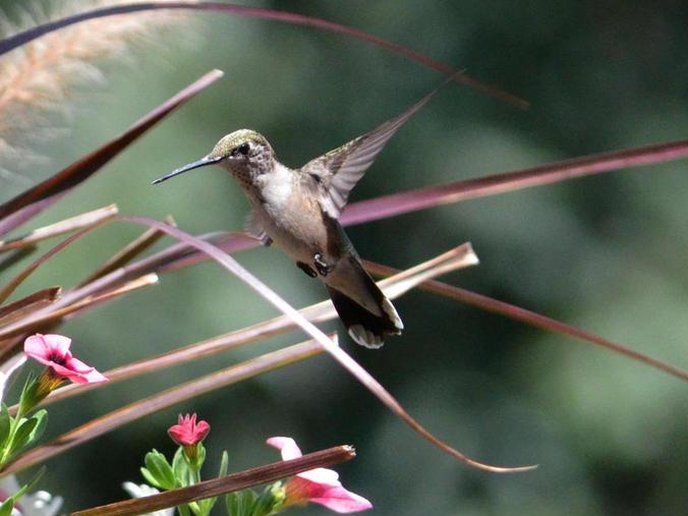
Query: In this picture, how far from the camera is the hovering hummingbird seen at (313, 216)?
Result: 634 mm
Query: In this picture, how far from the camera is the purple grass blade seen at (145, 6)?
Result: 570 mm
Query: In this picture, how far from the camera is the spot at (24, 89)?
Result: 635 mm
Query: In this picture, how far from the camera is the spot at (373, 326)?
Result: 637 mm
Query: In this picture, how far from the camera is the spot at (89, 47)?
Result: 641 mm
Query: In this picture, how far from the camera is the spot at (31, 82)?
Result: 635 mm
